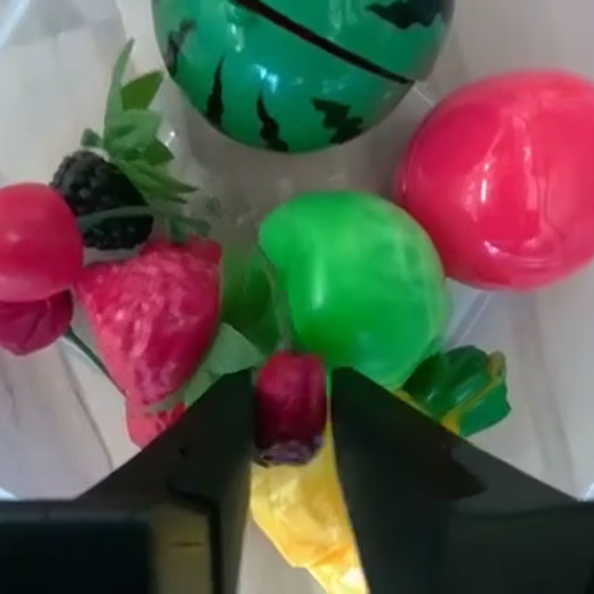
(1) With respect to the red tomato @ (x=18, y=231), does the green fruit @ (x=292, y=68) appear down or up in the frame?
[A] up
[B] down
Solution: A
(2) in this photo, which way does the green fruit @ (x=292, y=68) have to slide to end up at the red tomato @ (x=18, y=231): right or left?
[A] right
[B] left
Solution: B
(3) Hey, if I nudge the gripper 2 centimeters forward, are the fingertips going to end up past the green fruit @ (x=292, y=68)?
[A] No
[B] Yes
Solution: B
